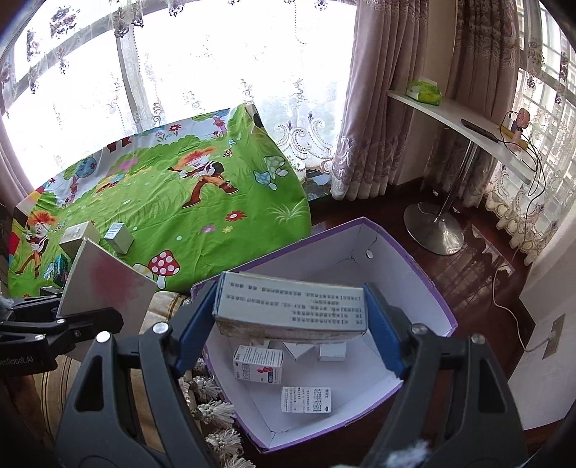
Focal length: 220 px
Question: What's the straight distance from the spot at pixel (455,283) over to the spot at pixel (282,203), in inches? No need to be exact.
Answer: approx. 44 inches

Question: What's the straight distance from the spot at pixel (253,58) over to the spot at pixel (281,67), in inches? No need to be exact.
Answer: approx. 5 inches

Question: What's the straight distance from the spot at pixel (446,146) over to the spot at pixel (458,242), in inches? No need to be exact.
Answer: approx. 25 inches

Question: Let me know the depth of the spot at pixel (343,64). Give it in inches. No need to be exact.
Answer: approx. 30 inches

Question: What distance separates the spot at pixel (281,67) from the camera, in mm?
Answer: approx. 714 millimetres

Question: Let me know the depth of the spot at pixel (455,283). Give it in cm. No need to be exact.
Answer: approx. 93 centimetres

